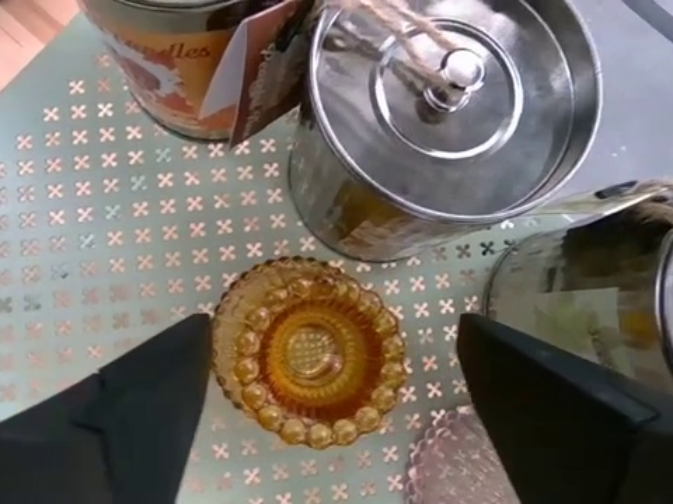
Sideways, where's the lid at [467, 147] compared to the fingertips?
1) 3.1 centimeters to the left 2) 3.1 centimeters to the right
Answer: 2) 3.1 centimeters to the right
What's the along-axis gap between the gripper tips and the lid at [467, 147], in cm?
Answer: 2.2 centimeters
In the gripper frame, where vertically is the lid at [467, 147] compared with the gripper's line of pointing?
1) 4.0 centimeters down 2) 4.0 centimeters up
Answer: 2) 4.0 centimeters up
